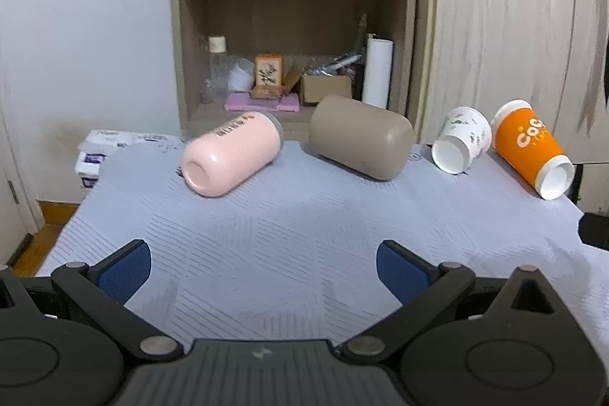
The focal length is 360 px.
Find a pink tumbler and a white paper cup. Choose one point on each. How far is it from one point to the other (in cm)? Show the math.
Pink tumbler: at (230, 153), depth ≈ 34.1 cm
White paper cup: at (464, 138), depth ≈ 37.1 cm
Offset in the image plane ≈ 27.3 cm
Depth offset = 37.1 - 34.1 = 3.0 cm
Distance = sqrt(offset in the image plane^2 + depth offset^2) = sqrt(27.3^2 + 3.0^2) = 27.5 cm
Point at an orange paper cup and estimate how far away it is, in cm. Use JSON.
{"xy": [522, 140], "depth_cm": 36.5}
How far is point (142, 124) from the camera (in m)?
1.164
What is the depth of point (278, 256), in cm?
27.8
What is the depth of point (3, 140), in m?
1.112
